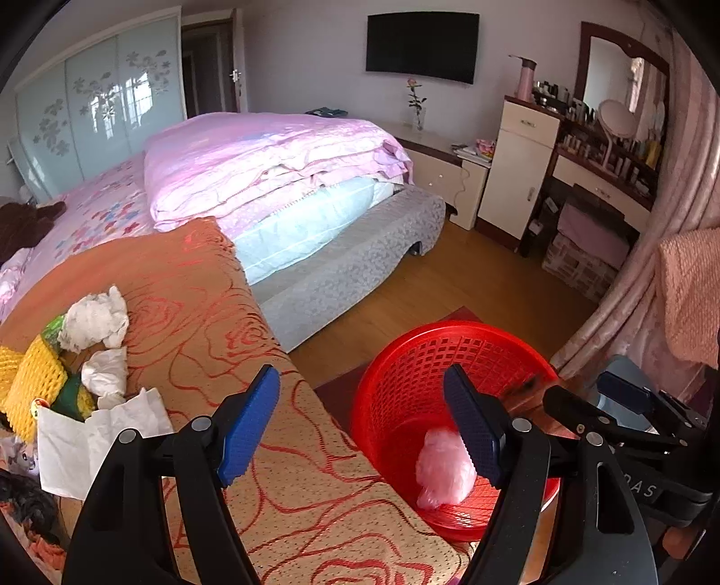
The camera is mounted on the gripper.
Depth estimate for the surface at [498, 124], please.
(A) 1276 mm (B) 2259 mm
A

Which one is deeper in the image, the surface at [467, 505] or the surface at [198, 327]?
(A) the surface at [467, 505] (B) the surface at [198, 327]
A

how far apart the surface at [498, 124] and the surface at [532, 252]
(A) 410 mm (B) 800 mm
B

